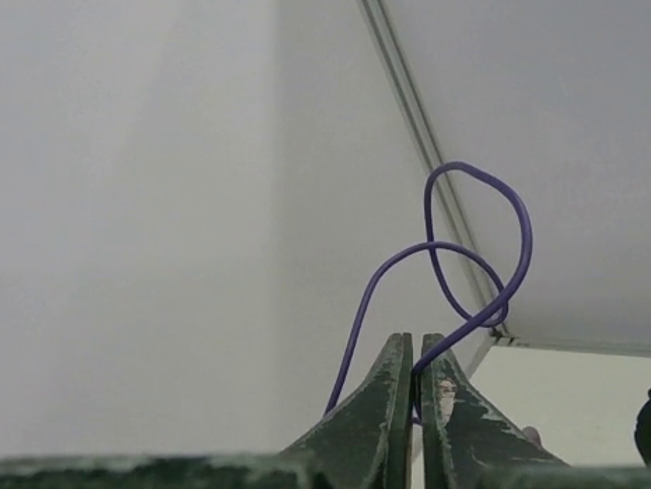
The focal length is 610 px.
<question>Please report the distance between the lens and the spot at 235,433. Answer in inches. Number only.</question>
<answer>29.0</answer>
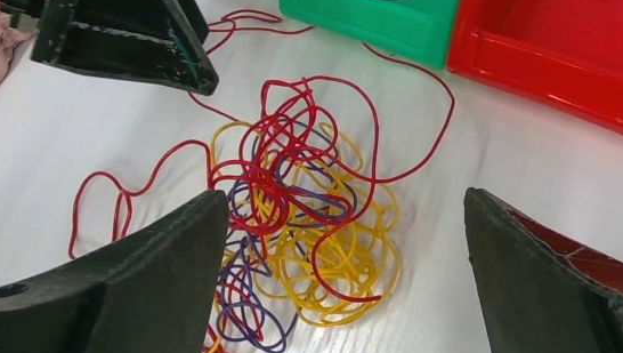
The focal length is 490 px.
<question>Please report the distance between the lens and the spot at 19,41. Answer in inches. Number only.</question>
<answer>17.8</answer>
